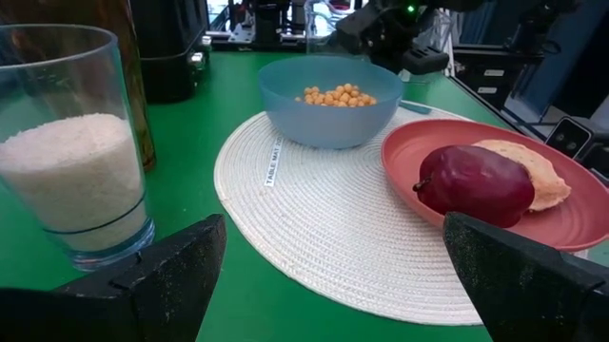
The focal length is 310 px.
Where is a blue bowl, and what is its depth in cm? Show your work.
Position in the image: (326, 127)
Endpoints: (263, 99), (396, 105)
Size in pixels = sqrt((396 - 263)**2 + (105 - 99)**2) = 133 px
Actual size ~ 14.2 cm
Depth = focal length * actual size / size in pixels = 310 * 14.2 / 133 = 33.1 cm
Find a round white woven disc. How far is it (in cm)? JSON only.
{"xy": [328, 223], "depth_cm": 26.7}
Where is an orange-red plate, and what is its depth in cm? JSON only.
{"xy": [567, 227], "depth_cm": 25.6}
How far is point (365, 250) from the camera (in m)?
0.24
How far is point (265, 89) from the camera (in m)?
0.33
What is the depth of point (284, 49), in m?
0.69
